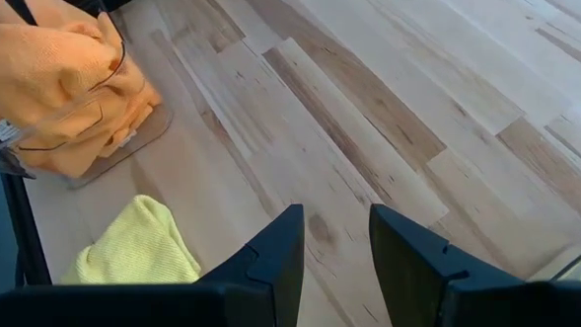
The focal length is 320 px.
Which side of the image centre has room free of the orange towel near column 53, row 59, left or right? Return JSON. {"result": "right"}
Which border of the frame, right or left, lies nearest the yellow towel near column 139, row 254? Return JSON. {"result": "left"}
